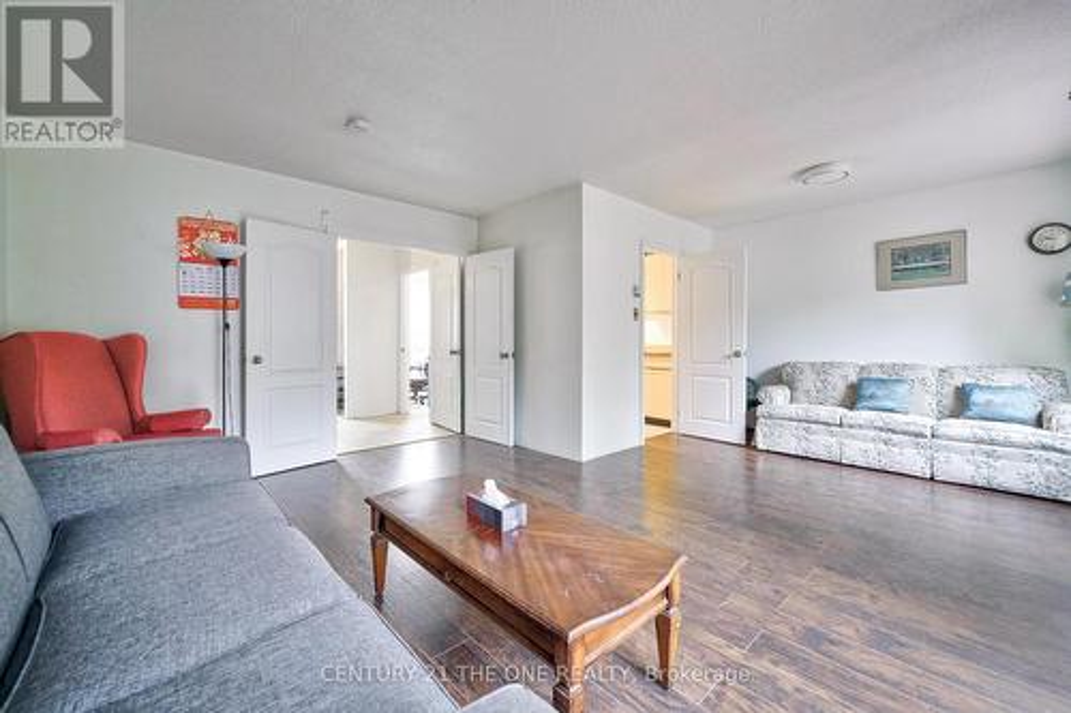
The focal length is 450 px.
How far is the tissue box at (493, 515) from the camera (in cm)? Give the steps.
Opposite edges: (466, 509), (527, 518)
Actual size ≈ 22.3 cm
Size in pixels = √((527 - 466)² + (518 - 509)²) = 62 px
Distance from the camera = focal length × actual size / size in pixels = 450 × 22.3 / 62 = 161.9 cm
